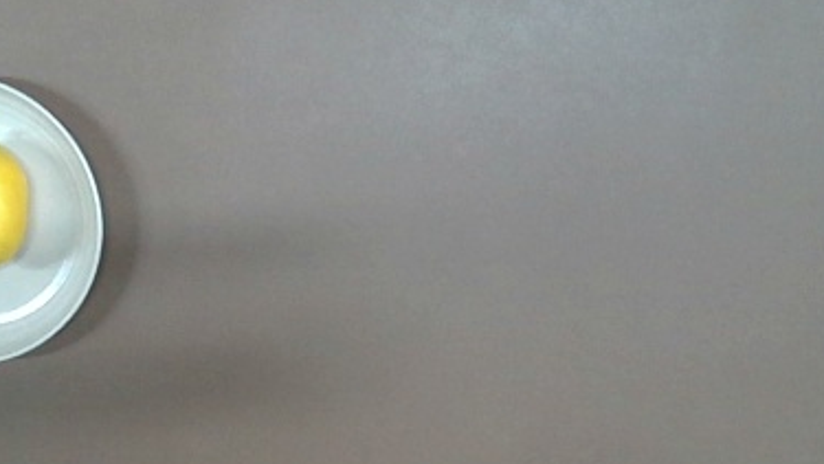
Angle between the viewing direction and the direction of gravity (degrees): 9
